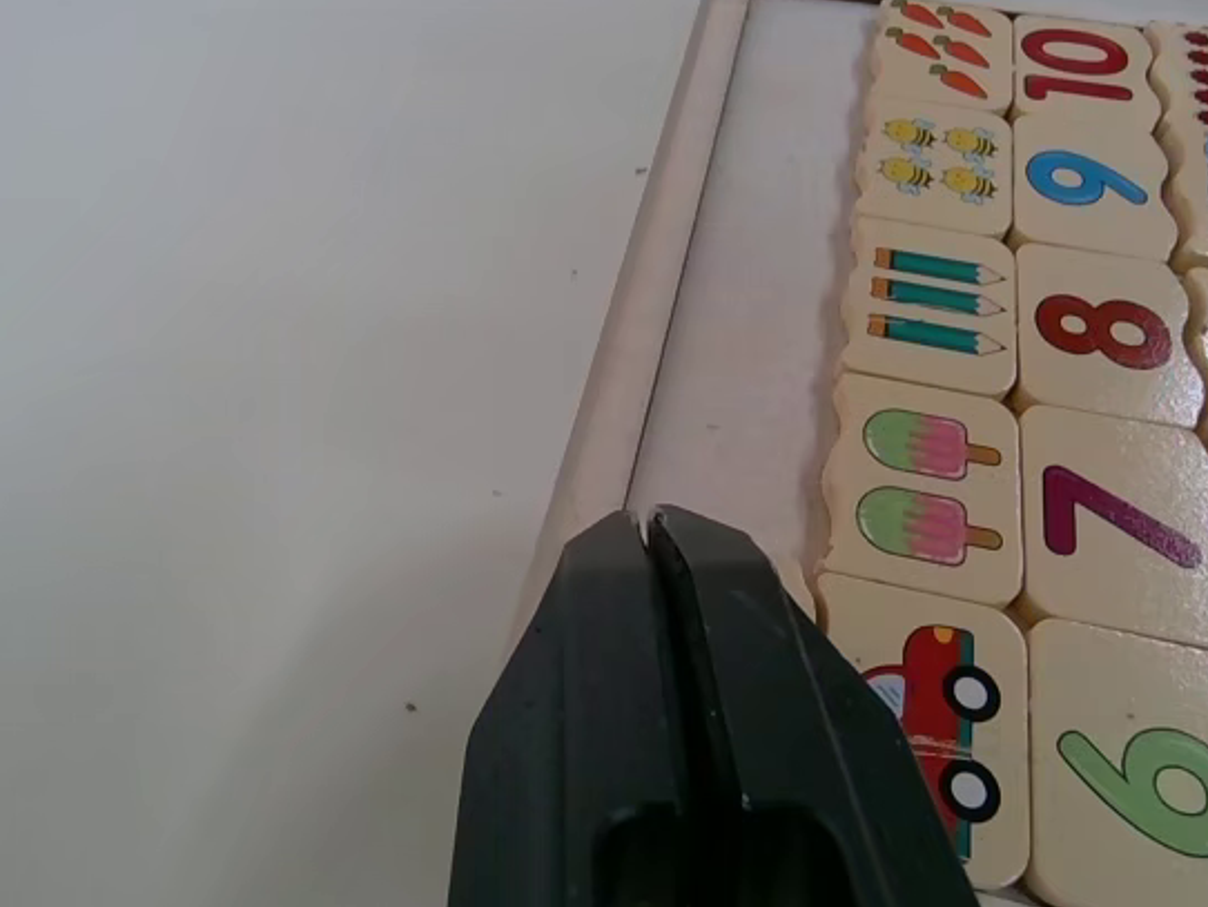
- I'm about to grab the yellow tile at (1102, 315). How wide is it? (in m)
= 0.026
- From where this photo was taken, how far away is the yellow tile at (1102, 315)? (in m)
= 0.144
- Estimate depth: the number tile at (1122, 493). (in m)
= 0.126
